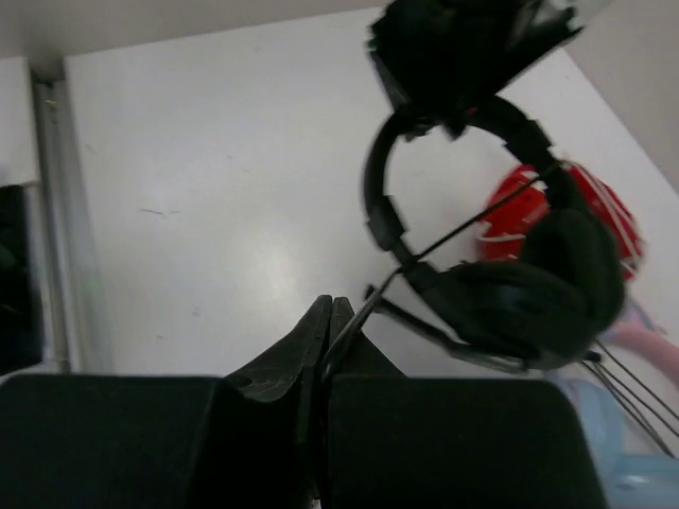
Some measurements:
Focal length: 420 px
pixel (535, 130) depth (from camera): 30.9 centimeters
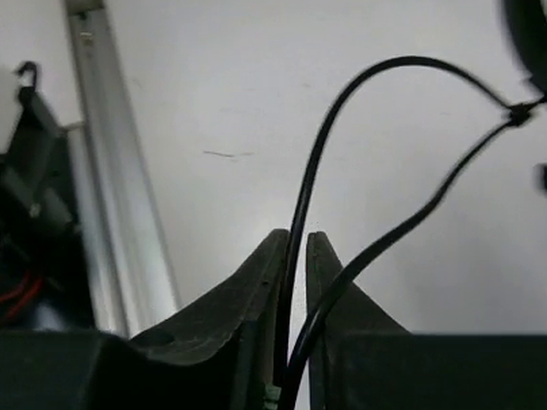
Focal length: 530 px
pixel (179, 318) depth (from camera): 8.8 centimeters
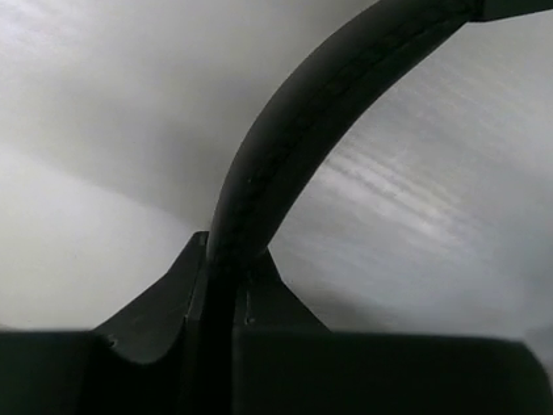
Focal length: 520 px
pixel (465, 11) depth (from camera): 9.5 centimeters
